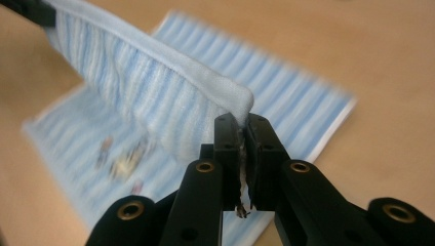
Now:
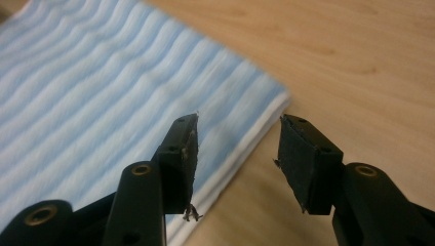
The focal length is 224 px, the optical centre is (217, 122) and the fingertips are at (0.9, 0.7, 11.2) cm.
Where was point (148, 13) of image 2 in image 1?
[239, 47]
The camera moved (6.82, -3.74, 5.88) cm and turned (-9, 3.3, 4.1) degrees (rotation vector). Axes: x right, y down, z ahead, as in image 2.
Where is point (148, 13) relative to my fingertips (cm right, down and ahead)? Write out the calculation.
In image 1: (239, 47)
Lens distortion: small
With the camera's turn undone = (239, 47) rotated by (9, -3.3, -4.1) degrees = (220, 5)
Parallax in x = 220 - 148 = 72 px
Pixels from centre = 220 - 217 = 3 px
Depth = (focal length · move right - pixels from centre · move ahead) / parallax = (224 · 6.82 - 3 · 5.88) / 72 = (1527.68 - 17.64) / 72 = 1510.04 / 72 = 21.0 cm
Right of the camera = (x - centre x) · depth / focal length = (148 - 217) · 21.0 / 224 = -6.5 cm
Down from the camera = (y - centre y) · depth / focal length = (13 - 122) · 21.0 / 224 = -10.2 cm
From the fingertips = (right, down, depth) - fingertips = (-6.5, -10.2, 21.0) - (0.9, 0.7, 11.2) = (-7.4, -10.9, 9.8) cm
Would closing now pinch that exact spot? no
